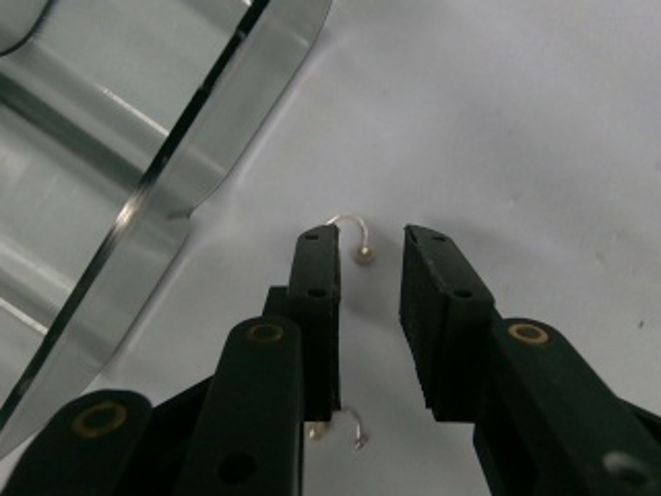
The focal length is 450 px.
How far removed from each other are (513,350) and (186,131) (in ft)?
0.20

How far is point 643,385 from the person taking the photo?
12.1 centimetres

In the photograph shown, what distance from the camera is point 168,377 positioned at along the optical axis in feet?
0.41

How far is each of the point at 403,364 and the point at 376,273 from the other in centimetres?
2.6

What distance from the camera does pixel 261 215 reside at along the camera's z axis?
11.8cm

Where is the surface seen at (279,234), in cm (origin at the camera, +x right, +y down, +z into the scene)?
(-1.3, -0.4, 11.9)

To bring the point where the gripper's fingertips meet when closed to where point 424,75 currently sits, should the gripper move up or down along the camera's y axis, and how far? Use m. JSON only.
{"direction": "up", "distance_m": 0.050}

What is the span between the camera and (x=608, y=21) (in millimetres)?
108

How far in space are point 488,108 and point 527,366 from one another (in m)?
0.07

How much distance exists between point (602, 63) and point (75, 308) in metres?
0.13

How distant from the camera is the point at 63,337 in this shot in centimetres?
7.9

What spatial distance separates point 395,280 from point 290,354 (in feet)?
0.20

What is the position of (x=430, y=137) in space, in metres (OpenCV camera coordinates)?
(0.025, -0.028, 0.114)

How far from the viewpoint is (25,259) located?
0.12m

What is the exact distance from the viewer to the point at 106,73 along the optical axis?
0.373ft

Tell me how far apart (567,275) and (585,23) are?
0.06 meters

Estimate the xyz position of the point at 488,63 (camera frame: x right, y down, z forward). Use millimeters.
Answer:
(39, -46, 111)

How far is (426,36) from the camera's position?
11.0cm

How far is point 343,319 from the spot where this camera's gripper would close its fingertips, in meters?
0.02

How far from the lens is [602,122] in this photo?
0.11m

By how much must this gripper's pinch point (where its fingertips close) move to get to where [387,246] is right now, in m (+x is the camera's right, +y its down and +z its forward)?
(0.005, -0.007, 0.006)

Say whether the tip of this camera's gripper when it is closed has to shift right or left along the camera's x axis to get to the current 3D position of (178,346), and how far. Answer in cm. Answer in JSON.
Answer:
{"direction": "left", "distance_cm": 5.1}
